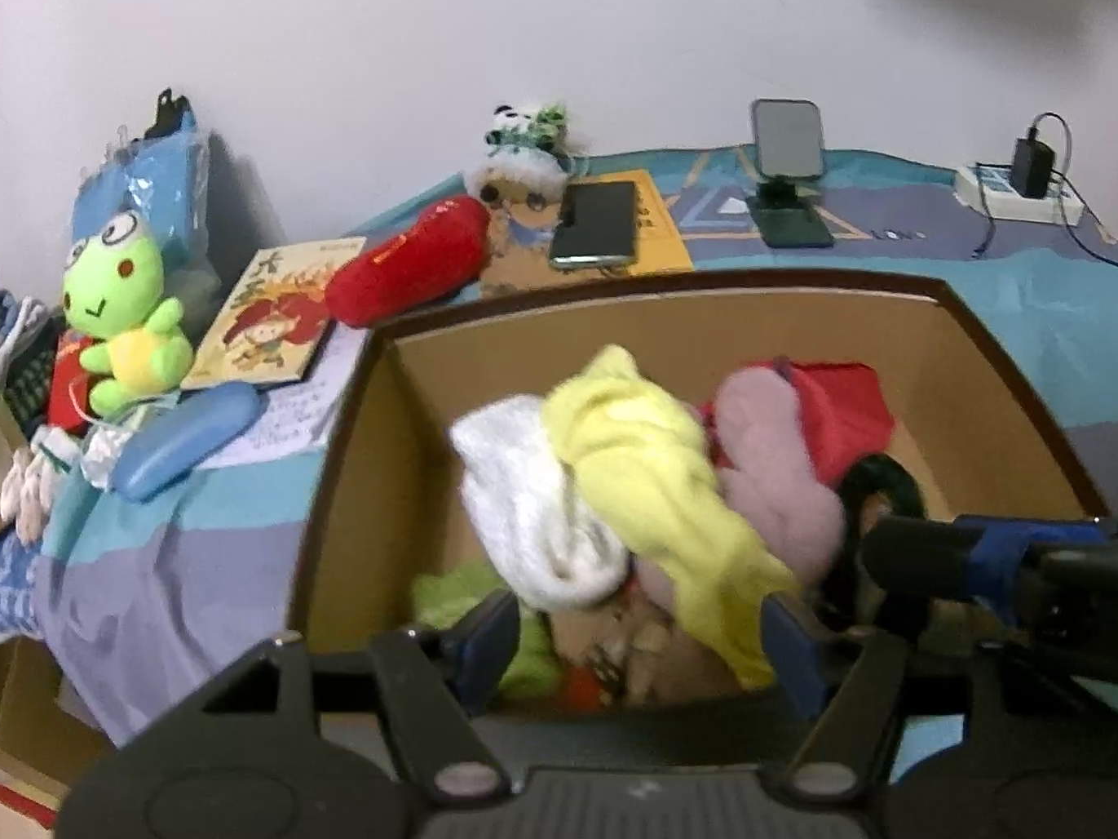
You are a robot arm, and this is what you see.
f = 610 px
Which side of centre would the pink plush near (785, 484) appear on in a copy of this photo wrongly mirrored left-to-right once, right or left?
left
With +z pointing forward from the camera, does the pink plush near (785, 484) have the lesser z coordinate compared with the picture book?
yes
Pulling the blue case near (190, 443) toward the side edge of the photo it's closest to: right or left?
left
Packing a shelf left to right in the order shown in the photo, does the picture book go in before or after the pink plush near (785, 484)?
before
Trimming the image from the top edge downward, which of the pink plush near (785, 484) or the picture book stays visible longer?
the pink plush
